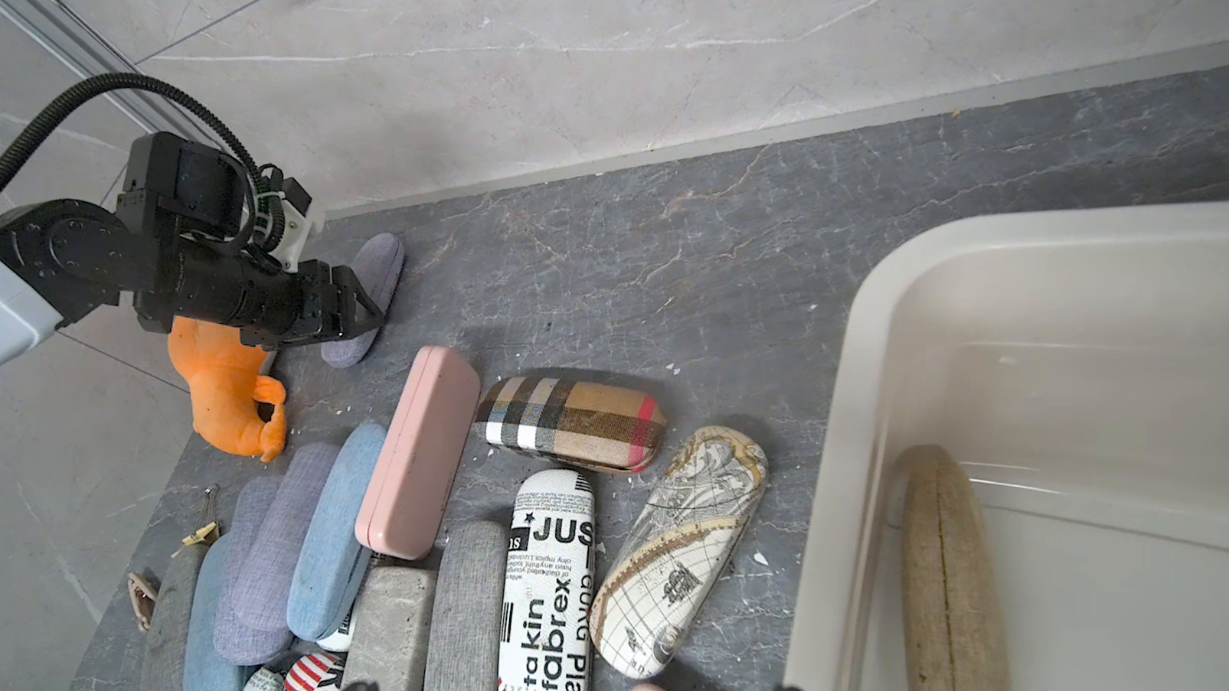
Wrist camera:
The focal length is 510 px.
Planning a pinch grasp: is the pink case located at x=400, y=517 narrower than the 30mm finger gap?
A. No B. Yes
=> A. No
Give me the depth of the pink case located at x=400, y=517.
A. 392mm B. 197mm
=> A. 392mm
